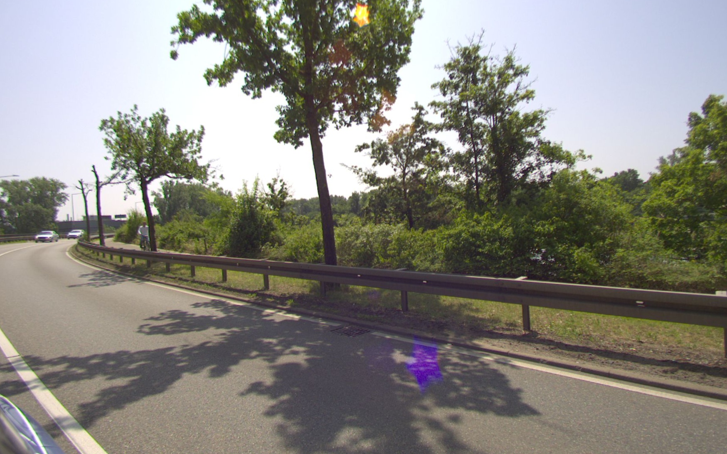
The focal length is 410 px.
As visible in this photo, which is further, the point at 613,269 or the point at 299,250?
the point at 299,250

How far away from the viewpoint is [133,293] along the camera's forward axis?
10.2 metres

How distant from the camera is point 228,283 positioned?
412 inches

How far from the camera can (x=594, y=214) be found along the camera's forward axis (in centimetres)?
950

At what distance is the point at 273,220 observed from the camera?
1744cm

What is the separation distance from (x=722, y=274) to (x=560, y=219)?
2.83m

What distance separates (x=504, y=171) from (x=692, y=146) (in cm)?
462

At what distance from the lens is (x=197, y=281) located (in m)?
11.0

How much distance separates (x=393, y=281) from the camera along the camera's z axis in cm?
648

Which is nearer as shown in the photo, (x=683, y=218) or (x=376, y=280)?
(x=376, y=280)

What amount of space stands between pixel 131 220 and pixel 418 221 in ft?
88.9

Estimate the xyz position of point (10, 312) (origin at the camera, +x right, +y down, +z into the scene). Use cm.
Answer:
(-665, 157, 776)

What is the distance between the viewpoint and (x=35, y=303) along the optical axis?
893 cm

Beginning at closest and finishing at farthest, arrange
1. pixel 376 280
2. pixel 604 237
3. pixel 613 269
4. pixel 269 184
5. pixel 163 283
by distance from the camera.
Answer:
pixel 376 280 < pixel 613 269 < pixel 604 237 < pixel 163 283 < pixel 269 184

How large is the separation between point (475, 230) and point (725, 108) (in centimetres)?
606

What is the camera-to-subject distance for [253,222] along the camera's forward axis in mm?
17349

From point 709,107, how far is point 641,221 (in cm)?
461

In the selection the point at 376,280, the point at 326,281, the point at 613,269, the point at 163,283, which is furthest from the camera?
the point at 163,283

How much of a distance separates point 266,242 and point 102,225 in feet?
46.5

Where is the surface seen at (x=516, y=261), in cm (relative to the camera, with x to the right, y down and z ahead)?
(341, 75, 927)

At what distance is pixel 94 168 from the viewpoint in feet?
82.7

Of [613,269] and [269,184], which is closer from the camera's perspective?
[613,269]

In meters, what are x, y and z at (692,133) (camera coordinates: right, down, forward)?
(8.45, -2.34, 10.72)
